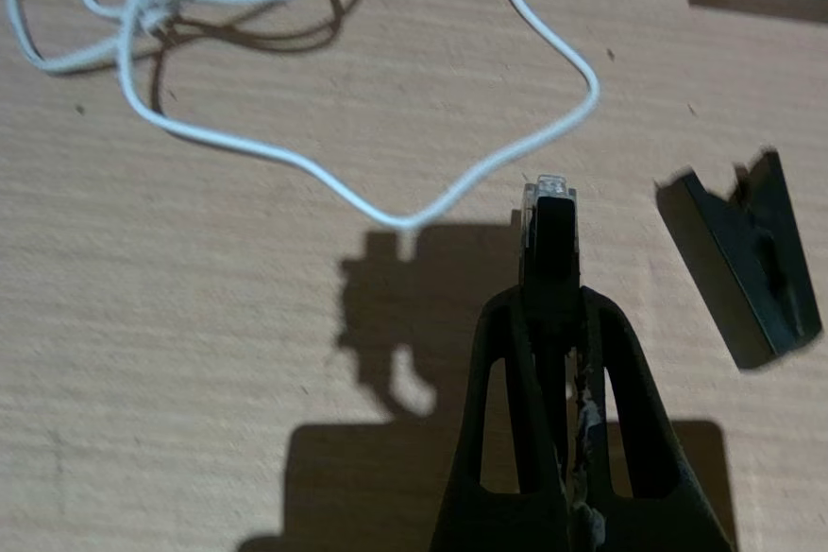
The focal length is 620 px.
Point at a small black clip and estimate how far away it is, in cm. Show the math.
Pixel: (736, 239)
Edges: (723, 199), (767, 362)
Size in the image = √((767 - 723)² + (362 - 199)²) = 169 px
Real size ≈ 4.3 cm
Depth = focal length × real size / size in the image = 620 × 4.3 / 169 = 15.8 cm
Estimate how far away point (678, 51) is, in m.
0.20
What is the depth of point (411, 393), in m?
0.16
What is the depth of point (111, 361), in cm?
15.6
